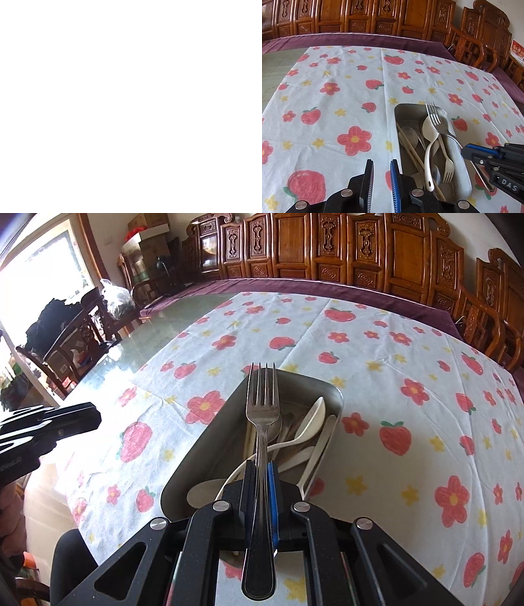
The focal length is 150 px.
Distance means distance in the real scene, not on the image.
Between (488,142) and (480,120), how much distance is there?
0.279 ft

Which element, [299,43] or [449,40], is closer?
[299,43]

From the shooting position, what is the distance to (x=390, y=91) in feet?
1.385

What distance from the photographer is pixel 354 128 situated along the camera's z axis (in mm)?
310

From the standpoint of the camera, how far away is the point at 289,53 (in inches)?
21.13

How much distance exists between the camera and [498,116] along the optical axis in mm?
466

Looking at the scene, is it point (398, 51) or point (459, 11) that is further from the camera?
point (459, 11)

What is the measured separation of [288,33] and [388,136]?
1399mm

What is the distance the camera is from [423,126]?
33.5cm

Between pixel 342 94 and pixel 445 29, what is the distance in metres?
1.214

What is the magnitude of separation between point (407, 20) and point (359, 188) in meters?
1.323

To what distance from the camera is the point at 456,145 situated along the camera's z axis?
26.6 cm

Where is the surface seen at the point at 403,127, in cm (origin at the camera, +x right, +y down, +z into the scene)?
(2.3, 4.5, 31.6)

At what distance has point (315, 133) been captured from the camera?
281 mm

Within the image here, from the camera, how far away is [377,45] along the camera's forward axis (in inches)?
37.01

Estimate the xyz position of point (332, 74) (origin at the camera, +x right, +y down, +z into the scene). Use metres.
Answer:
(-0.190, -0.108, 0.443)

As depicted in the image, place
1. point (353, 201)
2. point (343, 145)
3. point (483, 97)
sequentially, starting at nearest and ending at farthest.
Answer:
1. point (353, 201)
2. point (343, 145)
3. point (483, 97)

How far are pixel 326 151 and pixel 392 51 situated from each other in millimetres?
514

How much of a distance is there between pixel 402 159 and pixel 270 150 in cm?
28.3

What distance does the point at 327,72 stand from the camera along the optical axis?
1.461 ft

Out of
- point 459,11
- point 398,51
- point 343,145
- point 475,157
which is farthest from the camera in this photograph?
point 459,11

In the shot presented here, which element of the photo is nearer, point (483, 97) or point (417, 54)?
point (483, 97)

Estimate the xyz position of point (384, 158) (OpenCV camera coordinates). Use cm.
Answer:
(-1.7, 9.8, 27.4)
